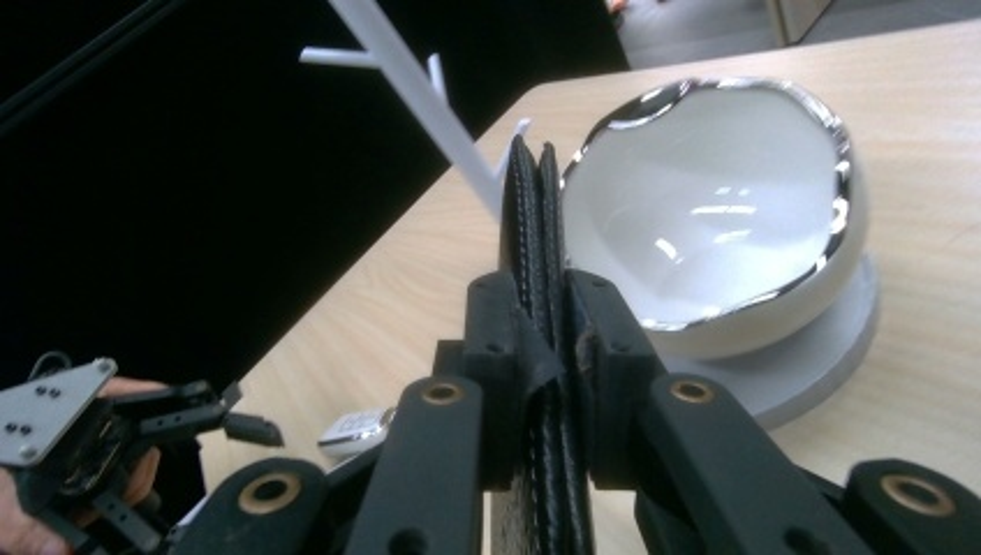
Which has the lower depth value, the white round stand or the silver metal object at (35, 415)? white round stand
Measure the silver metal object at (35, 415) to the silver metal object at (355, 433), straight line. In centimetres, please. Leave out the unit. 17.3
